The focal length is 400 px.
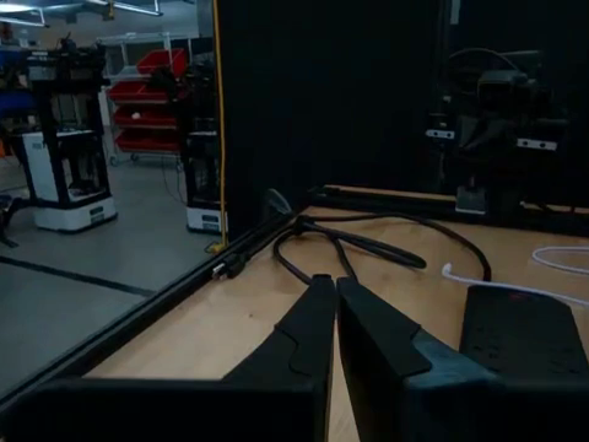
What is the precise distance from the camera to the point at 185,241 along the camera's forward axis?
2.639 meters

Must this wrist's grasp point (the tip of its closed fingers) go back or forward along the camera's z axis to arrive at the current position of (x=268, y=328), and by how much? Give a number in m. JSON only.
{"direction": "forward", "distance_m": 0.302}

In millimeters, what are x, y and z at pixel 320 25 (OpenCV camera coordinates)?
(81, -605, 1228)

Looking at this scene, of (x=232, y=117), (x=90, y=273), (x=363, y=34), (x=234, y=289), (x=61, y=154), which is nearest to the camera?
(x=234, y=289)

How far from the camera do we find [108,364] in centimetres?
36.0

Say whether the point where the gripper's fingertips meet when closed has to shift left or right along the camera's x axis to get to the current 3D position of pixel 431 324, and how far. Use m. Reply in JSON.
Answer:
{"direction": "right", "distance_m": 0.132}

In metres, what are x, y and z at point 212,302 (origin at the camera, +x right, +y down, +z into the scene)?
(-0.095, 0.095, 0.460)

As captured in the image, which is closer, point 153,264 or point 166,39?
point 153,264

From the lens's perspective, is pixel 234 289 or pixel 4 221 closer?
pixel 234 289

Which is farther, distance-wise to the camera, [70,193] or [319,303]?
[70,193]

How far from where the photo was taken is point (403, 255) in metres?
0.524

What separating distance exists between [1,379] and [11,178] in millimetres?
2171

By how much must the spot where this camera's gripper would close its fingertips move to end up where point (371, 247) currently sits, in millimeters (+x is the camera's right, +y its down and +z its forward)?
(97, 17, 445)

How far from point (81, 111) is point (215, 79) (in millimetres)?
1802

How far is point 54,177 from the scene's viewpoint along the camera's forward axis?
105.61 inches

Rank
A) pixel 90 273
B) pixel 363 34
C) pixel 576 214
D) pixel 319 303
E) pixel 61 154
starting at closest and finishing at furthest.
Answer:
pixel 319 303
pixel 576 214
pixel 363 34
pixel 90 273
pixel 61 154

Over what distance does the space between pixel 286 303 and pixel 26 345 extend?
163.1cm

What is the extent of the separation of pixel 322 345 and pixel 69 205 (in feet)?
10.208

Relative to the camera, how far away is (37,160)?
2687 mm

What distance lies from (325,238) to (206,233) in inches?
87.22

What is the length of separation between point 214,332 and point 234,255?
145 millimetres

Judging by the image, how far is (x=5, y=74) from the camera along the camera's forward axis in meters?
2.800

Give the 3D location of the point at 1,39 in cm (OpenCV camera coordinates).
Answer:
(-281.6, -174.2, 380.0)

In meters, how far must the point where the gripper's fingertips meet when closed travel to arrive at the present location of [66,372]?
0.321

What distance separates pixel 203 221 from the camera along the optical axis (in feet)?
9.065

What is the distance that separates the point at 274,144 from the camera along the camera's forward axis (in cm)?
142.8

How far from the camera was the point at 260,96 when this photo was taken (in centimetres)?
140.2
